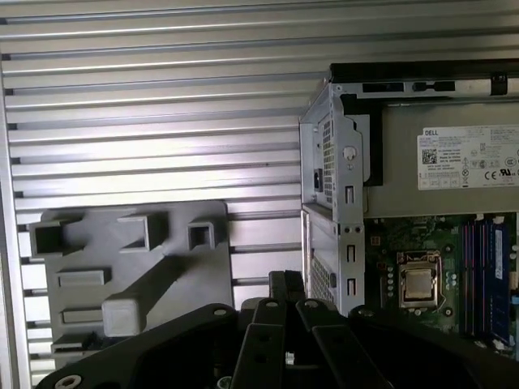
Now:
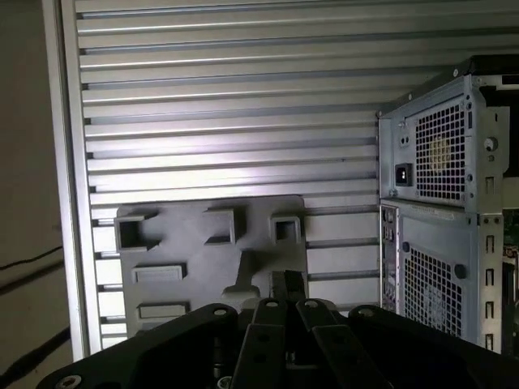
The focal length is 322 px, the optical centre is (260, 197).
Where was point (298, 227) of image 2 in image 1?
[211, 233]
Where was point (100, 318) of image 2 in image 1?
[27, 322]
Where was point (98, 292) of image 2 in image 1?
[24, 296]
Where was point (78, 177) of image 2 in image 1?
[3, 182]
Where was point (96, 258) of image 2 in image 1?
[22, 263]
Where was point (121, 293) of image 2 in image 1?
[46, 298]
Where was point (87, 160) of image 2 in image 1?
[12, 166]
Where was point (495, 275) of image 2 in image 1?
[356, 284]
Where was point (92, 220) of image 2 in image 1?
[18, 225]
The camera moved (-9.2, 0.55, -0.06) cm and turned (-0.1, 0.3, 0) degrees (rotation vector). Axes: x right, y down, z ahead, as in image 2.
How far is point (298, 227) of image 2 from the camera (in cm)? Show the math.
In image 1: (211, 233)
Lens distortion: small
Corrected for the turn = (211, 233) rotated by (0.1, -0.3, 0) degrees = (209, 232)
Parallax in x = 209 − 298 = -89 px
Pixels from centre = 209 − 260 = -51 px
Depth = (focal length × move right − pixels from centre × move ahead) / parallax = (322 × (-9.2) − (-51) × (-0.06)) / (-89) = (-2962.4 − 3.06) / (-89) = -2965.46 / (-89) = 33.3 cm
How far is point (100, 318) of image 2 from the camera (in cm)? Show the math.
In image 1: (27, 322)
Lens distortion: small
Corrected for the turn = (27, 322) rotated by (0.1, -0.3, 0) degrees = (25, 322)
Parallax in x = 25 − 100 = -75 px
Pixels from centre = 25 − 260 = -235 px
Depth = (focal length × move right − pixels from centre × move ahead) / parallax = (322 × (-9.2) − (-235) × (-0.06)) / (-75) = (-2962.4 − 14.1) / (-75) = -2976.5 / (-75) = 39.7 cm
